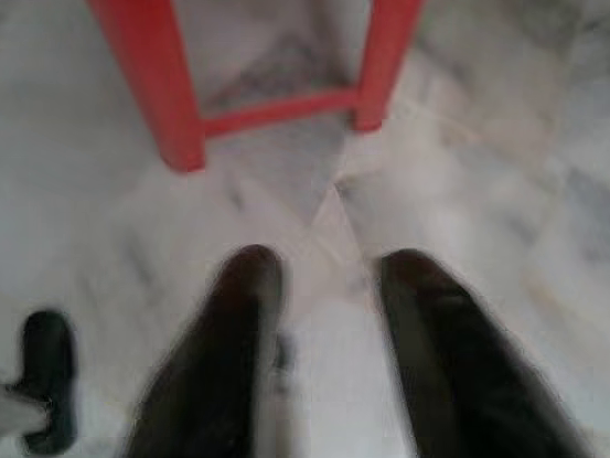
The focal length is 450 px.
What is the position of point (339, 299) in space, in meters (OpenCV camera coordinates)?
(0.050, 0.104, 0.664)

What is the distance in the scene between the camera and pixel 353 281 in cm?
66.8

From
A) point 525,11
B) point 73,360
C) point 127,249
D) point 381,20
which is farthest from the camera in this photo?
point 525,11

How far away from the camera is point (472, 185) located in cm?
69.5

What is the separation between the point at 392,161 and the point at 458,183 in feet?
0.359

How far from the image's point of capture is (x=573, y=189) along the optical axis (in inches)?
28.20

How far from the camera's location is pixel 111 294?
0.645m

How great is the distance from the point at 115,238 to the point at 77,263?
0.205 feet

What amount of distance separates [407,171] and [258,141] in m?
0.232

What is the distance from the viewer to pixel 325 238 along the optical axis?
67.1 centimetres

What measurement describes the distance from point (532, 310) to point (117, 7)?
66.8 centimetres

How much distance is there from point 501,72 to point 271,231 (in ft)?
1.542

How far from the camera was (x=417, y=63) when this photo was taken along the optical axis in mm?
719

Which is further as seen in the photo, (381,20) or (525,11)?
(525,11)

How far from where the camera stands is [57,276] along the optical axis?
642 mm

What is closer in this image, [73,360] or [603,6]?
[73,360]

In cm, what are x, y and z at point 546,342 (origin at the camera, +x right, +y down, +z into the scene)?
(37.3, 17.6, 68.2)

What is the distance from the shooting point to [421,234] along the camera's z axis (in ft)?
2.234

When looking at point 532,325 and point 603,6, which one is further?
point 603,6

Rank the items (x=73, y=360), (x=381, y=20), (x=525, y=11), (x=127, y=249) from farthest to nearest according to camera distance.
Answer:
(x=525, y=11) > (x=127, y=249) > (x=73, y=360) > (x=381, y=20)

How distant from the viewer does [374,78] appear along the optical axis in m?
0.526

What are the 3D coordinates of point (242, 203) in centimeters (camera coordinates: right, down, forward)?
(-9.4, -3.8, 66.8)

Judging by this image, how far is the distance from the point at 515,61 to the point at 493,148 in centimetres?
17.8
